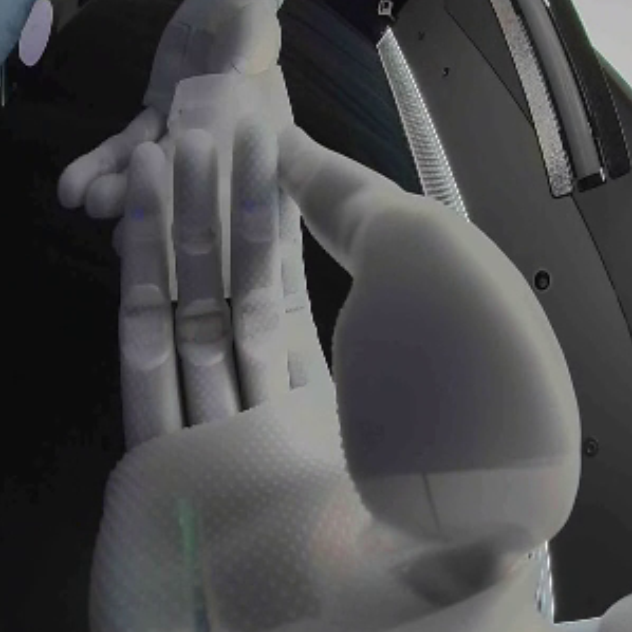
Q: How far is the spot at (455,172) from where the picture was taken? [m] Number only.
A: 1.49
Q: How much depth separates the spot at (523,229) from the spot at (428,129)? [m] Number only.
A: 0.48
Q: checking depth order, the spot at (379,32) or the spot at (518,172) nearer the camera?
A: spot at (518,172)
